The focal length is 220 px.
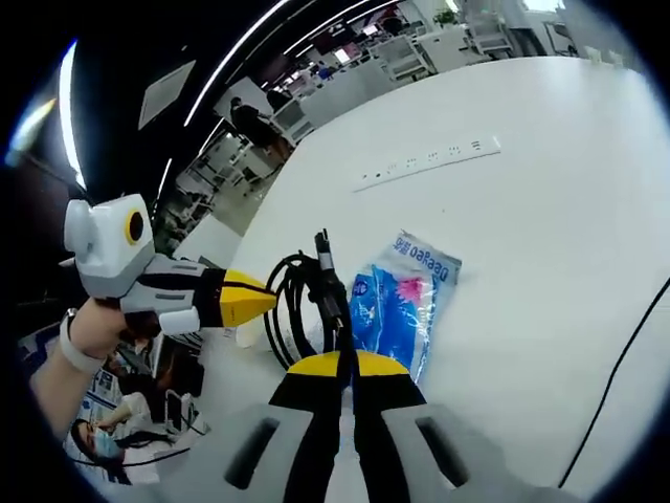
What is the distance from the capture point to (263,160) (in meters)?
3.54

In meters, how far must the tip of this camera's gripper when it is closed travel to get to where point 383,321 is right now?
0.10

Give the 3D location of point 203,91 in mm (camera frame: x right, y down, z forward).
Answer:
(-2969, -3407, 2923)

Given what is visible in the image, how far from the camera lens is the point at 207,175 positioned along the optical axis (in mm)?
4605

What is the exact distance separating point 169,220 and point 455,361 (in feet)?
20.40

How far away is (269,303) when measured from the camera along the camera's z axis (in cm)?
16.6

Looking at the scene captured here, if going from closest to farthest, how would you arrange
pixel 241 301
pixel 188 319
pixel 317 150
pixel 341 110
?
pixel 188 319 < pixel 241 301 < pixel 317 150 < pixel 341 110

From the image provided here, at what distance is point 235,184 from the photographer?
14.022 ft

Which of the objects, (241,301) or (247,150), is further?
(247,150)

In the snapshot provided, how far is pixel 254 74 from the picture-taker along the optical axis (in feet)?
12.20

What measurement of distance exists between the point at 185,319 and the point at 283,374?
223 mm

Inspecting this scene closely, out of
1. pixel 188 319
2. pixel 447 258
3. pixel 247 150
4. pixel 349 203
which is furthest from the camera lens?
pixel 247 150

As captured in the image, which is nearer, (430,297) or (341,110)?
(430,297)

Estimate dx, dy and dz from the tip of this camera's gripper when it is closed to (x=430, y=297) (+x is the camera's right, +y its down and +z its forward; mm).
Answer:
(77, -11, 88)

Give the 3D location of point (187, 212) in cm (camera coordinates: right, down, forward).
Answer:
(-403.9, -109.3, 453.1)

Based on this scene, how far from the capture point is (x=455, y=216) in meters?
0.26

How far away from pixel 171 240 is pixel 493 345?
605.6cm

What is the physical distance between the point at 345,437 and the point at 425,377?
116mm

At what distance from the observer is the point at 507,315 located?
167 millimetres

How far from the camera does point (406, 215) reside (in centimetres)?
31.7

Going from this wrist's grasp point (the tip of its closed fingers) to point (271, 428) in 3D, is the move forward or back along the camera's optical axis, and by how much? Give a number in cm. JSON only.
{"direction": "back", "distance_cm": 7.8}

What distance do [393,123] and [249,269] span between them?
0.55 meters

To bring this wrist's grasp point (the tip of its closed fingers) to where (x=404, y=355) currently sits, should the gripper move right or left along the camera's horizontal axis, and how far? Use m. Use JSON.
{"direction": "right", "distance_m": 0.046}

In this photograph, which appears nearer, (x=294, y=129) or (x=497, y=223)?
(x=497, y=223)

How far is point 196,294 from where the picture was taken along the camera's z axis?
5.41 inches

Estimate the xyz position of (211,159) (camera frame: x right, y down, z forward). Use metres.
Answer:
(-3.361, -2.389, 4.441)

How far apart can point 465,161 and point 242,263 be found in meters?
0.61
